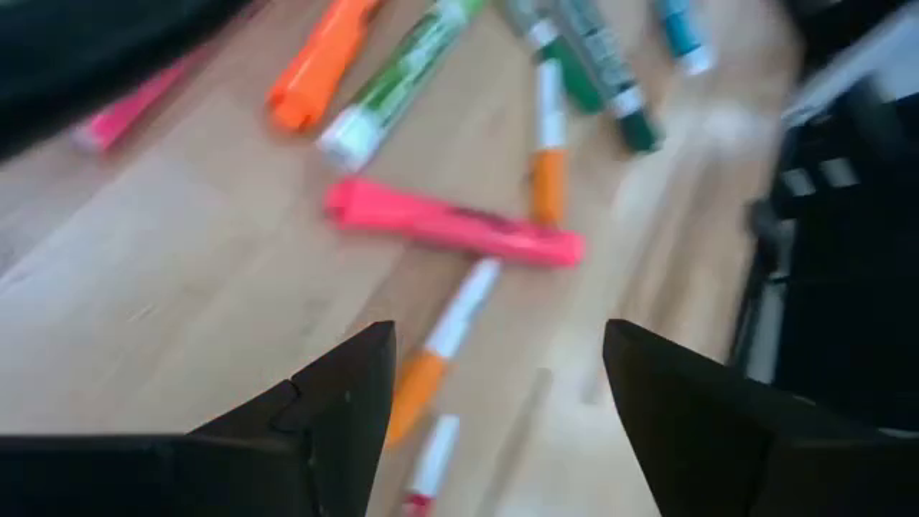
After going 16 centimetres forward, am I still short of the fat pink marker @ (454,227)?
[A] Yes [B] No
[B]

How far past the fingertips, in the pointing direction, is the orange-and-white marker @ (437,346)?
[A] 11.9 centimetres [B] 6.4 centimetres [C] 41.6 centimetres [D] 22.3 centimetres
[B]

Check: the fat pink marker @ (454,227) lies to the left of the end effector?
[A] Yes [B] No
[A]

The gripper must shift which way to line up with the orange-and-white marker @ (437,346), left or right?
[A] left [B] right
[A]

